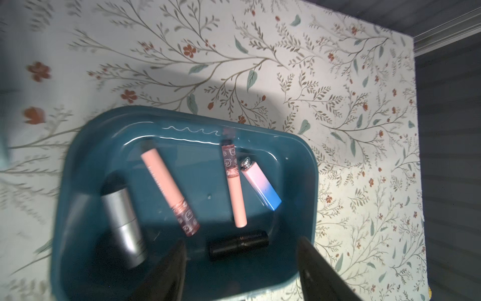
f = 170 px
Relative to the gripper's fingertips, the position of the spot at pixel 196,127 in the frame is higher.
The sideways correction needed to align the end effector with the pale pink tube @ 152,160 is 9 centimeters left.
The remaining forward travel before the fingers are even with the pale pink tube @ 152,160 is 9 centimeters.
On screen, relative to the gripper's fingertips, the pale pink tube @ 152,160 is higher.
